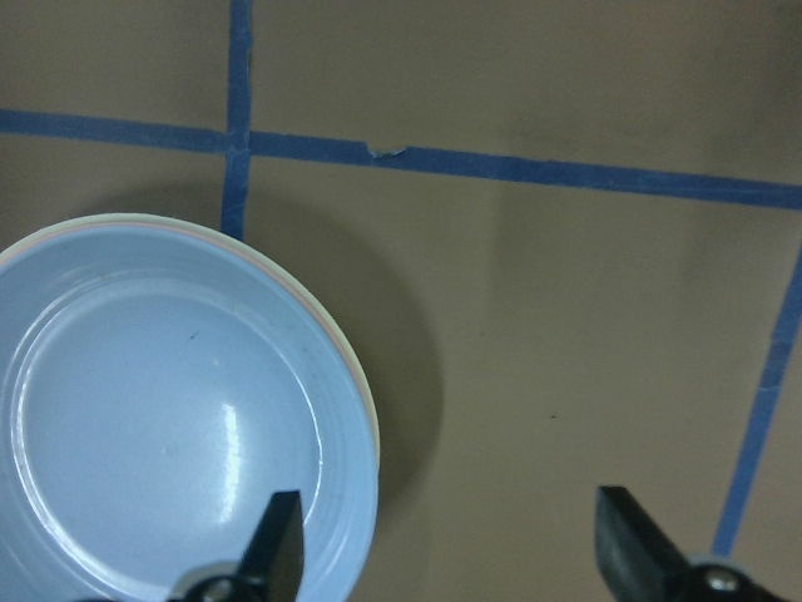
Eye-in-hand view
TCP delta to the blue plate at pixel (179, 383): 11.6 centimetres left; 0.7 centimetres up; 11.1 centimetres forward.
